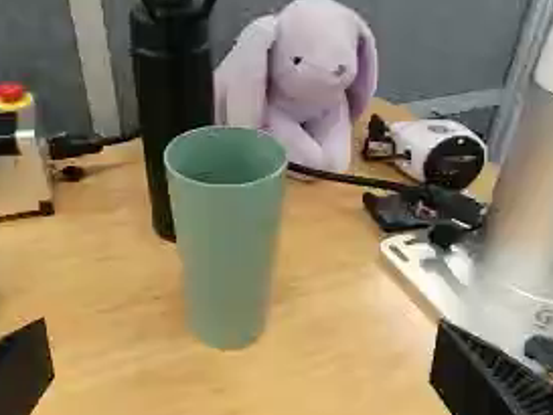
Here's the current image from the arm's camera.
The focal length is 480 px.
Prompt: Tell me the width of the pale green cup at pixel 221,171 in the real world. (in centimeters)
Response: A grasp on the pale green cup at pixel 221,171 requires a jaw opening of about 7.1cm.

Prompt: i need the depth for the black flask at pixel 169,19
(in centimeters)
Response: The photo places the black flask at pixel 169,19 at a depth of 37.9cm.

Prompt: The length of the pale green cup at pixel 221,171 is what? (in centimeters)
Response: The actual length of the pale green cup at pixel 221,171 is close to 17.8cm.

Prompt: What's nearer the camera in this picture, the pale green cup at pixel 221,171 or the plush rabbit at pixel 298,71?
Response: Looking at the pale green cup at pixel 221,171 and the plush rabbit at pixel 298,71, the camera sits closer to the pale green cup.

